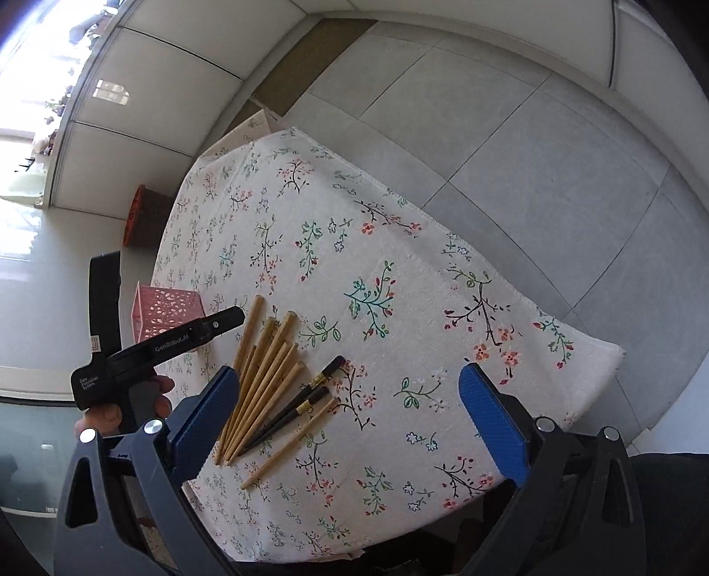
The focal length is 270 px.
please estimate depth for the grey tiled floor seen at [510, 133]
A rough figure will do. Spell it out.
Three hundred sixty-four millimetres
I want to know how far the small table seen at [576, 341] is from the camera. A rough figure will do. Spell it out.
One hundred thirty-nine millimetres
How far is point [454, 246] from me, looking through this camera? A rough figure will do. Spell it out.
Two hundred two millimetres
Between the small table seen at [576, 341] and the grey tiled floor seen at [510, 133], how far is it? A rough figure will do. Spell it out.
Four hundred eleven millimetres
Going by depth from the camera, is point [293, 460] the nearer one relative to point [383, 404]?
No
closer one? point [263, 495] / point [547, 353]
Point [547, 353]
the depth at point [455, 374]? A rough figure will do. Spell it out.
One hundred fifty-eight millimetres
